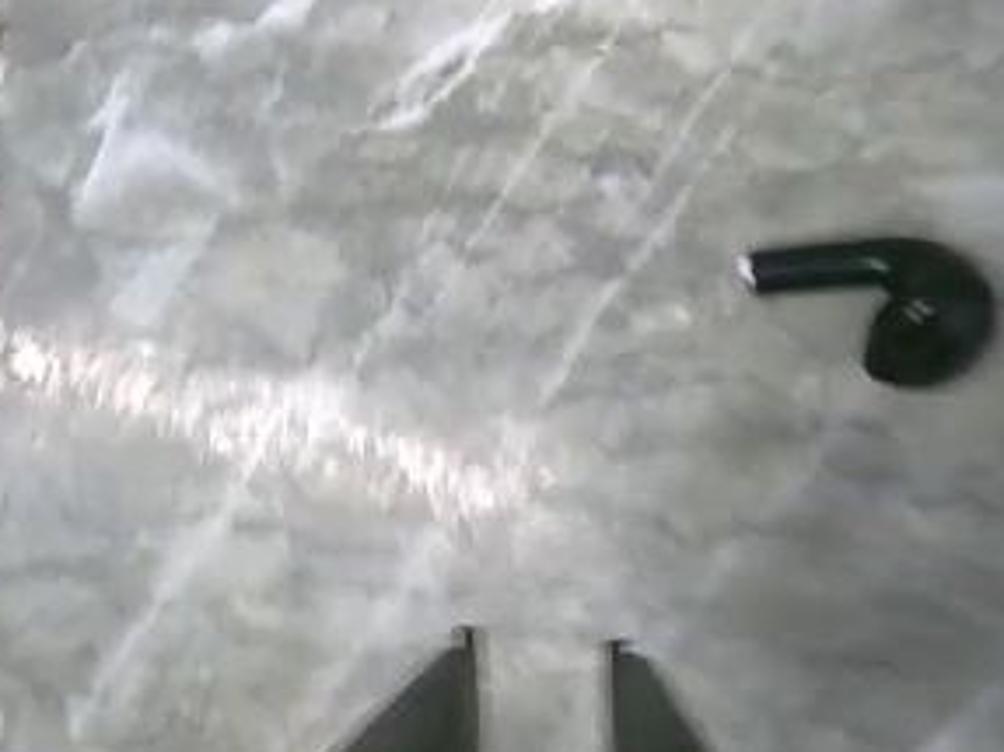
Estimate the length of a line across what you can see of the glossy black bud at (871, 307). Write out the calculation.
Real size: about 1.8 cm
Edge pixels: (871, 236), (871, 379)
Apparent size = 379 - 236 = 143 px
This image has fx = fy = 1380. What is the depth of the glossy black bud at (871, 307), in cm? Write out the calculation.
Depth = focal length * real size / apparent size = 1380 * 1.8 / 143 = 17.4 cm
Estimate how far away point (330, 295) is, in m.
0.190
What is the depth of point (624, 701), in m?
0.133
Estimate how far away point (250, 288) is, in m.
0.192
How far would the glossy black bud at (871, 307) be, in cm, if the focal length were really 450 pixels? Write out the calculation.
Depth = focal length * real size / apparent size = 450 * 1.8 / 143 = 5.7 cm
